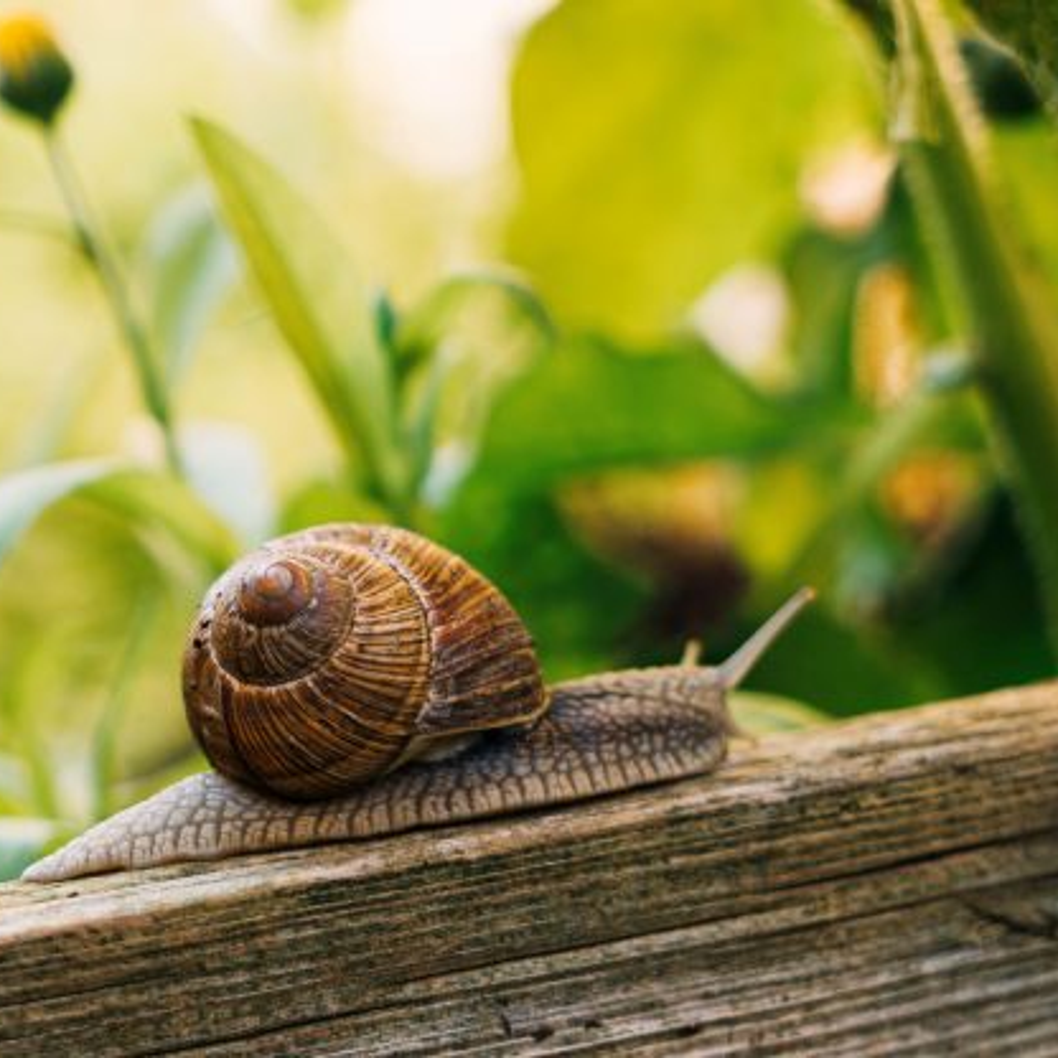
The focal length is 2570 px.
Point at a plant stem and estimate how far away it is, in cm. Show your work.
Pixel: (115, 293)
Endpoints: (47, 128), (181, 471)
Apparent span = √((181 - 47)² + (471 - 128)²) = 368 px
Physical span ≈ 5.0 cm
Depth = focal length · physical span / apparent span = 2570 · 5.0 / 368 = 34.9 cm
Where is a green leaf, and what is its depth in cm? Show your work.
Pixel: (311, 303)
Endpoints: (214, 125), (403, 507)
Apparent span = √((403 - 214)² + (507 - 125)²) = 426 px
Physical span ≈ 5.4 cm
Depth = focal length · physical span / apparent span = 2570 · 5.4 / 426 = 32.6 cm
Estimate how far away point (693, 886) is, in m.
0.269
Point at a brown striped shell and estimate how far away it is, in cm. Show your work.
Pixel: (352, 659)
Endpoints: (184, 685), (527, 634)
Apparent span = √((527 - 184)² + (685 - 634)²) = 347 px
Physical span ≈ 3.9 cm
Depth = focal length · physical span / apparent span = 2570 · 3.9 / 347 = 28.9 cm
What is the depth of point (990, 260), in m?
0.350
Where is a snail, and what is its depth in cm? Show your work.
Pixel: (398, 708)
Endpoints: (24, 876), (794, 616)
Apparent span = √((794 - 24)² + (876 - 616)²) = 813 px
Physical span ≈ 9.1 cm
Depth = focal length · physical span / apparent span = 2570 · 9.1 / 813 = 28.8 cm
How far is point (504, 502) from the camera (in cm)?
38.9
